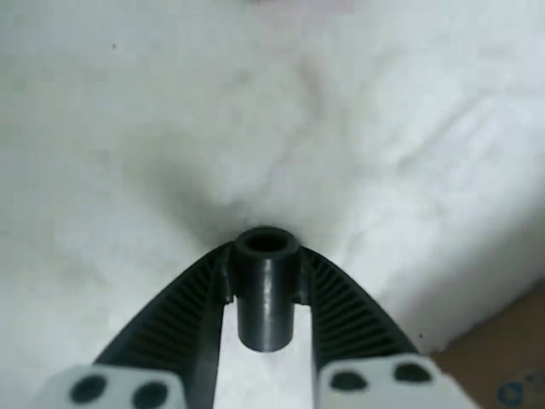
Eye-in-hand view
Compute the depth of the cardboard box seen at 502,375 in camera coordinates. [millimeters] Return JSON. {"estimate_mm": 115}
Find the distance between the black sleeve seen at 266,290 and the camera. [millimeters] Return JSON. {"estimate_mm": 114}
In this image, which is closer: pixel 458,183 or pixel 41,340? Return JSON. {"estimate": "pixel 458,183"}
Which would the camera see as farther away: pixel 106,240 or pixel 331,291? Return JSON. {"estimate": "pixel 106,240"}
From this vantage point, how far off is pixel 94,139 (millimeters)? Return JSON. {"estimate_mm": 110}
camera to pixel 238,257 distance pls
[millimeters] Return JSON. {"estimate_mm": 114}
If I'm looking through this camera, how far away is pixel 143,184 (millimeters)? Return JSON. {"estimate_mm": 116}
